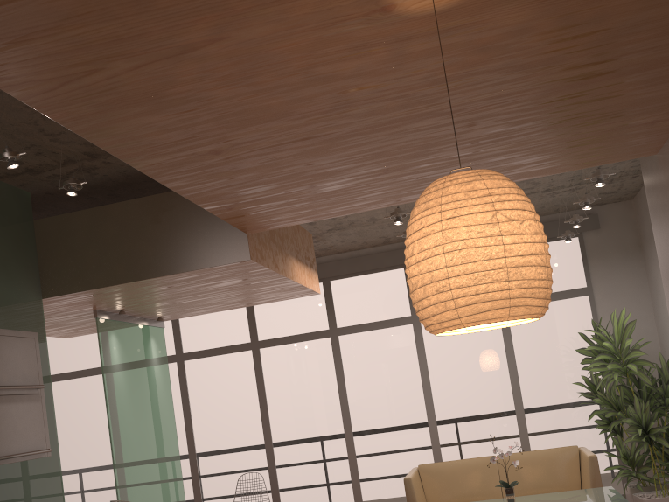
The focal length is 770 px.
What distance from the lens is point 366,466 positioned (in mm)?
9099

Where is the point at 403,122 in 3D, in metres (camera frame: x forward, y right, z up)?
(3.52, 0.31, 0.57)

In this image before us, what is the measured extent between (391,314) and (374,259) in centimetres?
70

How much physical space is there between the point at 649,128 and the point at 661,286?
14.8 feet

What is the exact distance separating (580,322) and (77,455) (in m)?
6.54

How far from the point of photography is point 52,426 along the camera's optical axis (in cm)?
520

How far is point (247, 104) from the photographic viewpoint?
10.0 ft

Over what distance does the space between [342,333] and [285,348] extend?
2.44 ft

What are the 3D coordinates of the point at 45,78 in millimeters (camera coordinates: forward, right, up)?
(2586, -947, 563)

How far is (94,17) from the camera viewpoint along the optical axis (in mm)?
2273

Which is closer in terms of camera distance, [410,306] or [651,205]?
[651,205]

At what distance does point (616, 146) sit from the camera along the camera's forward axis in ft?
14.6

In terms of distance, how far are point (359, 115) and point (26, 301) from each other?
3028 millimetres

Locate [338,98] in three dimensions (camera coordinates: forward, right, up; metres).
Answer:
(3.14, 0.02, 0.60)

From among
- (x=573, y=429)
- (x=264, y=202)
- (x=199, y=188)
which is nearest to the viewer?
(x=199, y=188)

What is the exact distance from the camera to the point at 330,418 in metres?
9.28

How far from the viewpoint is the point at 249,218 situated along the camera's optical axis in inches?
188

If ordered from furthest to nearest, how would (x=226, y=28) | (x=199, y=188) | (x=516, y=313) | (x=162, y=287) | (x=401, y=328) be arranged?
(x=401, y=328) → (x=162, y=287) → (x=199, y=188) → (x=226, y=28) → (x=516, y=313)

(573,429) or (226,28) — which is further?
(573,429)

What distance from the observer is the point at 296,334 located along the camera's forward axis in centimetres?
953

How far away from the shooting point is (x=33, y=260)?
5.42 meters

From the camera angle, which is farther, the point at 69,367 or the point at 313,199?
the point at 69,367

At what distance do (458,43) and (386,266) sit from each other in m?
6.66
